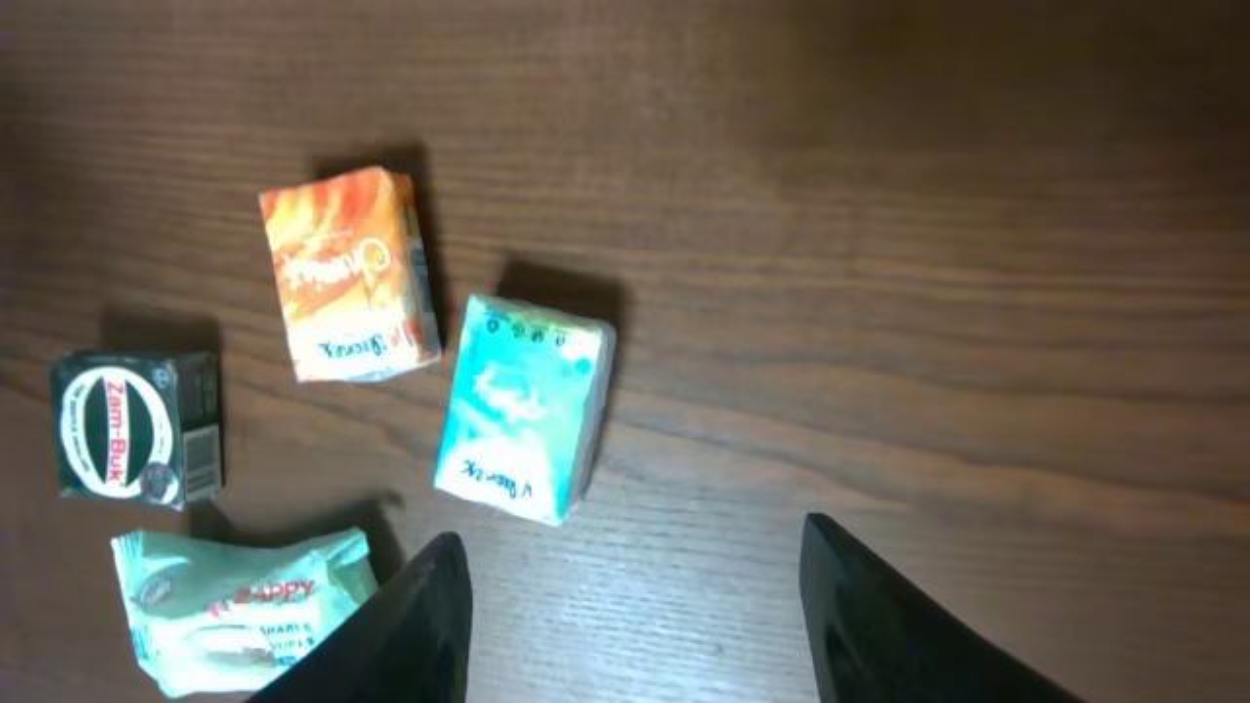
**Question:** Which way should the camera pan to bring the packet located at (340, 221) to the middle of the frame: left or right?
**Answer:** left

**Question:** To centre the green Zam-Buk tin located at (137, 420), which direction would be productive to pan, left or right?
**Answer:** left

